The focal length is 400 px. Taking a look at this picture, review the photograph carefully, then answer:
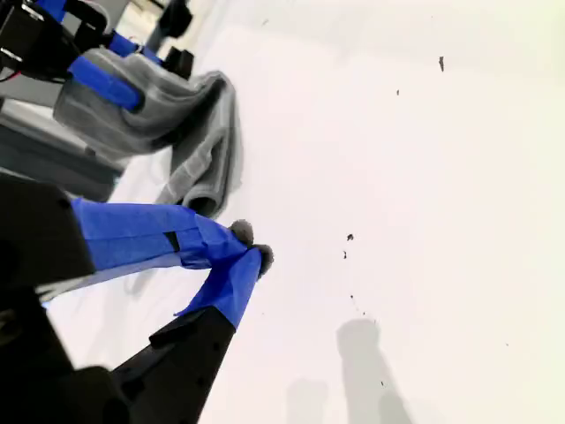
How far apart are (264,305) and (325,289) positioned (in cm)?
4.3

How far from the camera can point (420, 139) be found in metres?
0.154

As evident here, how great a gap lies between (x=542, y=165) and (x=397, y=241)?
0.051 metres

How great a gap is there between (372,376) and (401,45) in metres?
0.143

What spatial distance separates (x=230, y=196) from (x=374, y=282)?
149 millimetres

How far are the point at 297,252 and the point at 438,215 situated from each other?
0.074m

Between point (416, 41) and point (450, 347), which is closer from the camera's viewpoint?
point (450, 347)

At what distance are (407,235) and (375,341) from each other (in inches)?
1.51

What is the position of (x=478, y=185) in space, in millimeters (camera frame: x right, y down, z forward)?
(62, -8, 128)

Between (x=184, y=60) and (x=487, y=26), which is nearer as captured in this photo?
(x=487, y=26)

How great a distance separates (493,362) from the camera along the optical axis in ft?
0.347

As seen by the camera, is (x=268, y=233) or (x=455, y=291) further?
(x=268, y=233)

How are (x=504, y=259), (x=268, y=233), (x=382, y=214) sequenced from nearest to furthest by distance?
(x=504, y=259)
(x=382, y=214)
(x=268, y=233)

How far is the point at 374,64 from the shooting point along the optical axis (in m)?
0.195

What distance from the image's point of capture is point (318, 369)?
153mm

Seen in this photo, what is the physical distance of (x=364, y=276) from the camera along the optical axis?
0.151 meters

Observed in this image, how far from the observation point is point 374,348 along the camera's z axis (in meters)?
0.136

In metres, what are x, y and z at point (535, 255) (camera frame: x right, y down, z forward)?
(0.067, 0.012, 0.108)

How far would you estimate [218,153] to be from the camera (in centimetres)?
29.5

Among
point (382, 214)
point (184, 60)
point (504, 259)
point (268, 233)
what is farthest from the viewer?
point (184, 60)

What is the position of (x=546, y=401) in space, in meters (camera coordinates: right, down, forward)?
(0.061, 0.045, 0.094)

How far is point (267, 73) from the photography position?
28.9 cm

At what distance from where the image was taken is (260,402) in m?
0.172
